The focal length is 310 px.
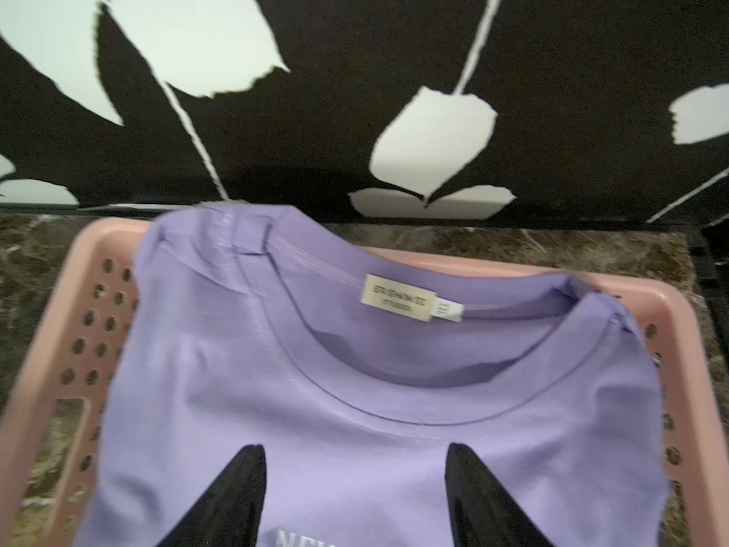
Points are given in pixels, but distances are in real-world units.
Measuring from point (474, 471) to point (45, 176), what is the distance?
1.157ft

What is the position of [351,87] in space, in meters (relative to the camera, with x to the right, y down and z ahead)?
(-0.008, -0.097, 0.174)

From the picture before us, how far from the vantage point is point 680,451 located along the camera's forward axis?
0.156 m

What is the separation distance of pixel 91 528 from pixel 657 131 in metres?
0.382

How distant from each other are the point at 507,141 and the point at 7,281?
0.399 metres

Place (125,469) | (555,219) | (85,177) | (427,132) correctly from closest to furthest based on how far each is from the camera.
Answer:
(125,469)
(427,132)
(85,177)
(555,219)

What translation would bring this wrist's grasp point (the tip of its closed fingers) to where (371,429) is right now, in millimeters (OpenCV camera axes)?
(7, 23, 63)

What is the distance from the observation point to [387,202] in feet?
0.889

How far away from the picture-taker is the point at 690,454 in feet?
0.498

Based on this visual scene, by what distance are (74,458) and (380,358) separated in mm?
172

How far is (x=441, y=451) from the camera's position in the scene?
0.155m

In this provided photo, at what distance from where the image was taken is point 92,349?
6.47 inches

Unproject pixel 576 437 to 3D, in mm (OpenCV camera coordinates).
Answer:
(101, 73, 150)

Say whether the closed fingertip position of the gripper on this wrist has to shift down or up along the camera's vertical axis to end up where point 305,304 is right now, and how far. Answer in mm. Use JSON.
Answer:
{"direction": "up", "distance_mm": 37}

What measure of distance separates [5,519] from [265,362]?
0.123 meters

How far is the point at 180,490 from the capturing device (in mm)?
147

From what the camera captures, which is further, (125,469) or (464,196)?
(464,196)

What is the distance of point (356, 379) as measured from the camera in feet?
0.530

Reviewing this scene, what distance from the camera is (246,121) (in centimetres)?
19.4

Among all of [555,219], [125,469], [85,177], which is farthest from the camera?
[555,219]

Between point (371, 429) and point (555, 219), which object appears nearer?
point (371, 429)

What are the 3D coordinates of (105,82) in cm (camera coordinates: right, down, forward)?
(-14.7, -10.1, 16.9)

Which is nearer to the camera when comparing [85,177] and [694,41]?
[694,41]

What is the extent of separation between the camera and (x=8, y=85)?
16.9 cm

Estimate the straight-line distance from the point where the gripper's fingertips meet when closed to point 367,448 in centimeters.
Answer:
6.8

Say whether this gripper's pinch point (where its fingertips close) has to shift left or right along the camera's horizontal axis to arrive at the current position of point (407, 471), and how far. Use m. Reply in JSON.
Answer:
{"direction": "right", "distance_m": 0.025}

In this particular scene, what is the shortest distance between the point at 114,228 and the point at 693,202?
0.434 metres
